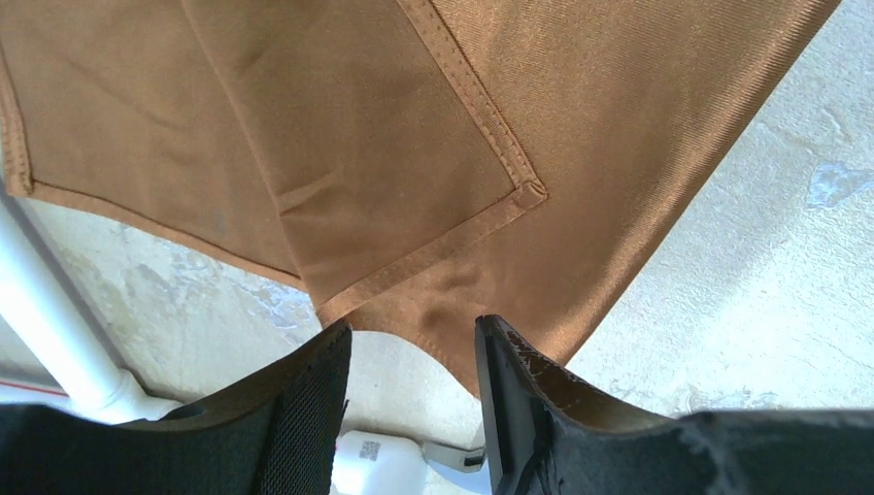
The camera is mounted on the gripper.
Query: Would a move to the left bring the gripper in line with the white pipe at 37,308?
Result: Yes
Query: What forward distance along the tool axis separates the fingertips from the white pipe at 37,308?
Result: 4.5 centimeters
